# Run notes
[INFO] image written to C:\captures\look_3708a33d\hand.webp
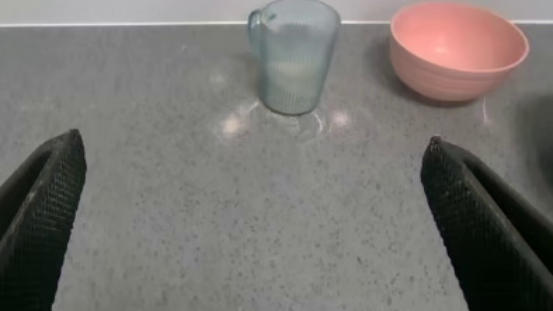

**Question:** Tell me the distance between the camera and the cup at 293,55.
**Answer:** 18.6 in, roughly.

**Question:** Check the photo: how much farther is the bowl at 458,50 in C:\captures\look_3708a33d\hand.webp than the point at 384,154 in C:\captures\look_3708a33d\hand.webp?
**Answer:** 3.6 in farther.

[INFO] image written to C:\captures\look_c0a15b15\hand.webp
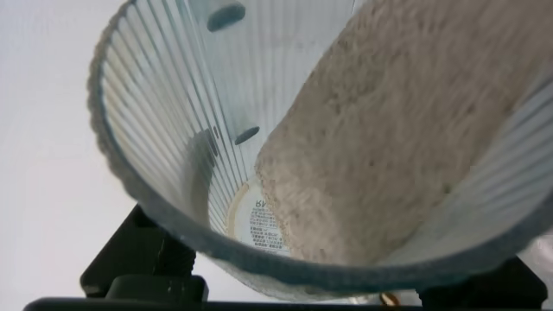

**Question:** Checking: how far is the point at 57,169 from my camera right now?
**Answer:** Roughly 14.3 in.

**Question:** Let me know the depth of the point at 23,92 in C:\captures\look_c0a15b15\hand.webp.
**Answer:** The depth is 13.5 in.

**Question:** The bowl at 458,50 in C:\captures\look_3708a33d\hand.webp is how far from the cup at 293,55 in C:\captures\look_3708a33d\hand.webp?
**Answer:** I get 9.5 in.

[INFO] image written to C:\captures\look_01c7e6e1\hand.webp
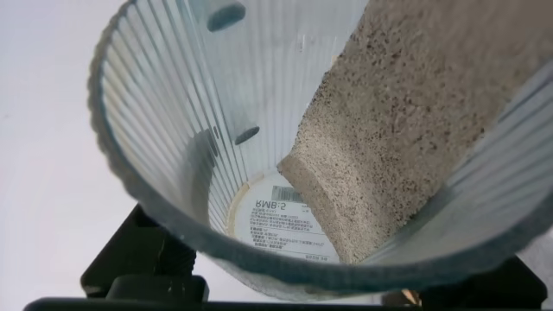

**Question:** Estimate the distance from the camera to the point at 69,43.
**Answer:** It's 13.3 in away.

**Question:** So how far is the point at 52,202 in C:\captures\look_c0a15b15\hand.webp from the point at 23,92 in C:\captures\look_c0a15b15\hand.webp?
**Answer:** About 5.6 in apart.

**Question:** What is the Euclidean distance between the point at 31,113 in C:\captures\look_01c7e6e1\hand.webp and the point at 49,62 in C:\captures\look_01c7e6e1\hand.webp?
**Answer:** Roughly 2.6 in.

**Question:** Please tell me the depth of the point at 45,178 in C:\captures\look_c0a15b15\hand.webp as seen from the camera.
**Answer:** It's 14.4 in away.

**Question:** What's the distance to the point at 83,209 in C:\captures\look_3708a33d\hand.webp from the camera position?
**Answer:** Looks like 16.6 in.

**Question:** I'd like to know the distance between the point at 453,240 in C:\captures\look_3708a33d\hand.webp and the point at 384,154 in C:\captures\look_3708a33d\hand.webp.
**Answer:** It comes to 15.8 in.

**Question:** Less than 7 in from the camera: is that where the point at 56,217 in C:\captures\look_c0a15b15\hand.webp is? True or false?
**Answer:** false

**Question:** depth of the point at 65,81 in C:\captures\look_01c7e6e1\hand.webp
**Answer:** 13.3 in.

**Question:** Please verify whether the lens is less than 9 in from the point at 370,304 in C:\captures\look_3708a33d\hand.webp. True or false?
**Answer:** false

